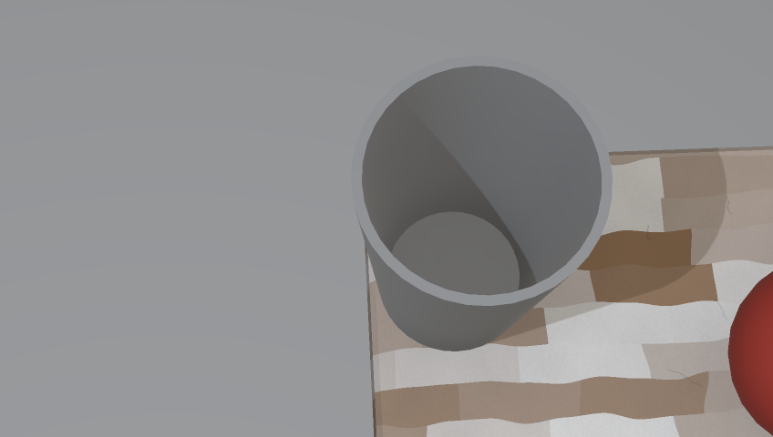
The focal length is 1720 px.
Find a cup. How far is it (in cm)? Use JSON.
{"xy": [477, 196], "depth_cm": 57.3}
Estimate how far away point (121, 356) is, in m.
1.50
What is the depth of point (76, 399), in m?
1.48
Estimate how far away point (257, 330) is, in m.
1.51
